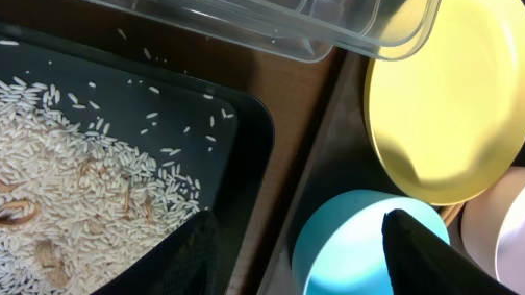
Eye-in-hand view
End effector frame, image vertical: up or down toward the bowl at (339, 262)?
Answer:
Down.
Looking at this frame, how far are the fingertips from the tray at (343, 168) in cm?
Answer:
16.3 cm.
How far are the tips of the gripper jaws from the yellow plate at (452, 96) in cm?
Answer:
23.7 cm.
I'm aiming for the bowl at (339, 262): left or right from here?
Answer:
Right.
